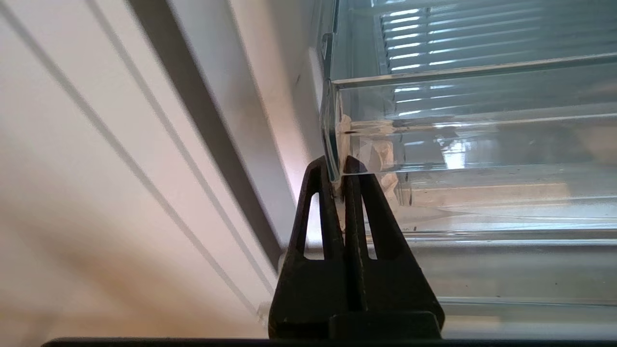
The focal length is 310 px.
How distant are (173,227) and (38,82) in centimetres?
18.9

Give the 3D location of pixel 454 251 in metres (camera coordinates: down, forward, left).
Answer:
(0.063, 0.260, -0.120)

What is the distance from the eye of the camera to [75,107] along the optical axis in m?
0.242

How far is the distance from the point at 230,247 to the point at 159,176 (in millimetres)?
133

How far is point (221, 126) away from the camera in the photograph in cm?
24.3

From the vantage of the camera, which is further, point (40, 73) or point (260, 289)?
point (260, 289)

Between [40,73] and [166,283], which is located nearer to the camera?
[40,73]

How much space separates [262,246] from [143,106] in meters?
0.209

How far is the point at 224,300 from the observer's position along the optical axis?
0.519 metres

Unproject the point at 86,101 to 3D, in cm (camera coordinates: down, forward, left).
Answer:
(-5.6, 23.7, 16.8)

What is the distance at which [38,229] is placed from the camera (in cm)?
40.0

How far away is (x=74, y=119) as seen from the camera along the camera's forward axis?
0.827 feet

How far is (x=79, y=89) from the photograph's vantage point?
228 mm

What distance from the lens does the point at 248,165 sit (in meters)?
0.274

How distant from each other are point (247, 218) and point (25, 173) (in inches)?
8.77

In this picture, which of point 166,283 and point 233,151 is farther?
point 166,283

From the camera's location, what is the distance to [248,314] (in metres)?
0.556
